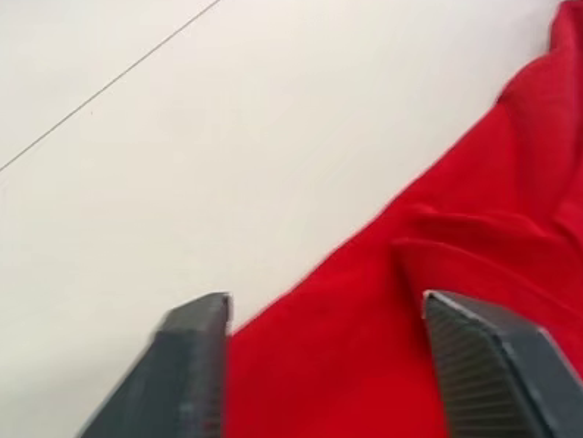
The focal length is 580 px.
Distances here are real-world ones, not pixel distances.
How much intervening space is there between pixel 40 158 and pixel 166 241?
9.4cm

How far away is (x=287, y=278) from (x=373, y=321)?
0.04m

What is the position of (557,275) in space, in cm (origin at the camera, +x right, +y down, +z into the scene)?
(8.0, 1.7, 17.7)

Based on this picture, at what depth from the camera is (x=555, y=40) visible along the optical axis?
0.928 ft

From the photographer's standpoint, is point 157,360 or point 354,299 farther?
point 354,299

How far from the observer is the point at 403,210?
21.6 centimetres

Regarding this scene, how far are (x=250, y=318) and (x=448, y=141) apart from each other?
0.406 ft

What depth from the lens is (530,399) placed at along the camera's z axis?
0.210ft

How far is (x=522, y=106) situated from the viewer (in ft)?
0.81

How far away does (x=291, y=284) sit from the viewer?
0.21 m

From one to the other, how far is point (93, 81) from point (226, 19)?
0.307 ft

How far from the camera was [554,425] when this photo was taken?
0.198 ft

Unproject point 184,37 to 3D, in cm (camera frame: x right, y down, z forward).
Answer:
(-6.5, -10.8, 35.0)

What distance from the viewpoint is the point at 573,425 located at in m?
0.06

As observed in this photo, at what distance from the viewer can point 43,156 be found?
0.898ft

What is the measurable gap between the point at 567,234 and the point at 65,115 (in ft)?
0.79

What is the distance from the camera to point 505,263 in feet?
0.57

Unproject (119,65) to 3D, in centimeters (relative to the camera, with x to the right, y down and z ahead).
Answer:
(-9.9, -8.7, 33.2)

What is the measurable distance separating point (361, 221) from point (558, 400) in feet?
0.54
